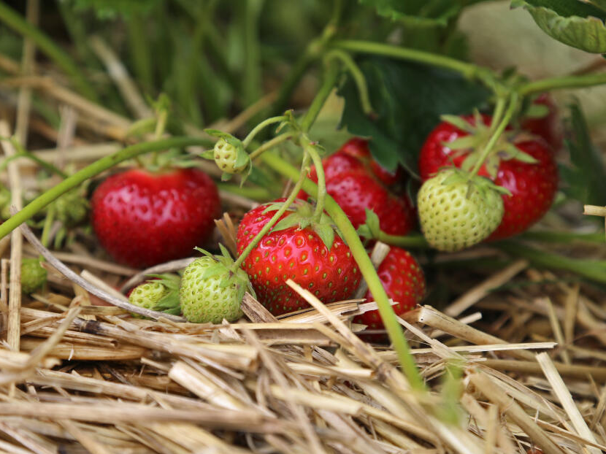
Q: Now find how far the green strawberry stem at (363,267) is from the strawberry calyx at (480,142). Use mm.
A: 66 millimetres
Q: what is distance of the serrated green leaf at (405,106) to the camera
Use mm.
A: 262 millimetres
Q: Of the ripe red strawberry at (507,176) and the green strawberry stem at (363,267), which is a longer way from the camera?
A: the ripe red strawberry
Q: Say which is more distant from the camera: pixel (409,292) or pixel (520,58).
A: pixel (520,58)
